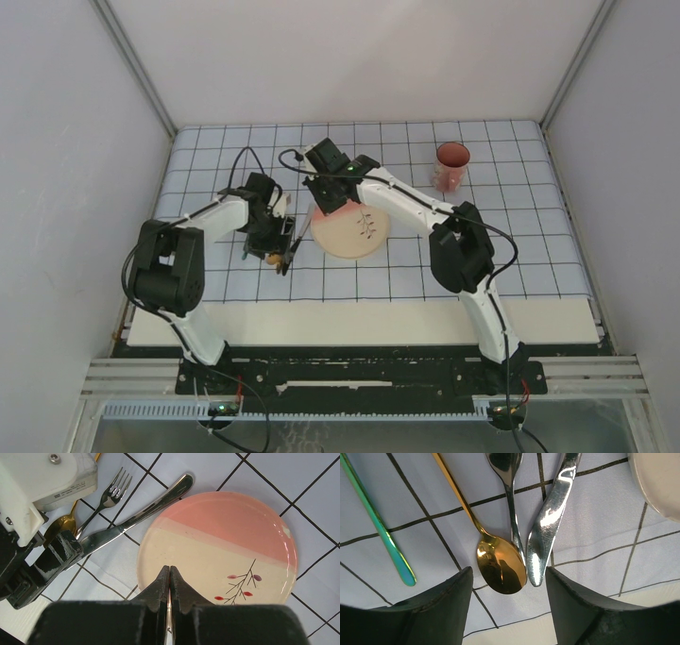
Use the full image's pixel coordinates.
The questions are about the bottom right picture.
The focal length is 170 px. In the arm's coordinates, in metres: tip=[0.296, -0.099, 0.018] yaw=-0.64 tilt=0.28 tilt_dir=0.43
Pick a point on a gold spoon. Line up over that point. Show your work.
Gold spoon: at (501, 567)
Spot straight below the gripper: (509, 570)
Error right in the image ≈ -0.007 m
Error up in the image ≈ 0.005 m
Image right, in the arm's axes = (cos(yaw), sin(yaw)) = (cos(-0.64), sin(-0.64)) = (0.802, -0.597)
Image up, in the arm's axes = (-sin(yaw), cos(yaw)) = (0.597, 0.802)
Move = error right × image right + error up × image up = -0.007 × (0.802, -0.597) + 0.005 × (0.597, 0.802) = (-0.003, 0.008) m
Goal = tip + move = (0.296, -0.099) + (-0.003, 0.008) = (0.293, -0.091) m
Length of the move = √((-0.003)² + 0.008²) = 0.009 m
Lined up already (within 0.02 m)? 0.009 < 0.02, so yes
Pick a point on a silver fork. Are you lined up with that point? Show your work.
Silver fork: at (511, 513)
Spot straight below the gripper: (509, 570)
Error right in the image ≈ 0.003 m
Error up in the image ≈ 0.050 m
Image right, in the arm's axes = (cos(yaw), sin(yaw)) = (cos(-0.64), sin(-0.64)) = (0.802, -0.597)
Image up, in the arm's axes = (-sin(yaw), cos(yaw)) = (0.597, 0.802)
Move = error right × image right + error up × image up = 0.003 × (0.802, -0.597) + 0.050 × (0.597, 0.802) = (0.032, 0.038) m
Goal = tip + move = (0.296, -0.099) + (0.032, 0.038) = (0.328, -0.061) m
Length of the move = √(0.032² + 0.038²) = 0.050 m
Lined up (within 0.02 m)? 0.050 ≥ 0.02, so no
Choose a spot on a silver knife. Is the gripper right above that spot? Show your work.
Silver knife: at (546, 521)
Spot straight below the gripper: (509, 570)
Error right in the image ≈ 0.030 m
Error up in the image ≈ 0.041 m
Image right, in the arm's axes = (cos(yaw), sin(yaw)) = (cos(-0.64), sin(-0.64)) = (0.802, -0.597)
Image up, in the arm's axes = (-sin(yaw), cos(yaw)) = (0.597, 0.802)
Move = error right × image right + error up × image up = 0.030 × (0.802, -0.597) + 0.041 × (0.597, 0.802) = (0.049, 0.015) m
Goal = tip + move = (0.296, -0.099) + (0.049, 0.015) = (0.345, -0.084) m
Length of the move = √(0.049² + 0.015²) = 0.051 m
Lined up (within 0.02 m)? 0.051 ≥ 0.02, so no
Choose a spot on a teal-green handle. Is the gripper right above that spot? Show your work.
Teal-green handle: at (380, 529)
Spot straight below the gripper: (509, 570)
Error right in the image ≈ -0.089 m
Error up in the image ≈ 0.045 m
Image right, in the arm's axes = (cos(yaw), sin(yaw)) = (cos(-0.64), sin(-0.64)) = (0.802, -0.597)
Image up, in the arm's axes = (-sin(yaw), cos(yaw)) = (0.597, 0.802)
Move = error right × image right + error up × image up = -0.089 × (0.802, -0.597) + 0.045 × (0.597, 0.802) = (-0.045, 0.089) m
Goal = tip + move = (0.296, -0.099) + (-0.045, 0.089) = (0.251, -0.010) m
Length of the move = √((-0.045)² + 0.089²) = 0.100 m
Lined up (within 0.02 m)? 0.100 ≥ 0.02, so no
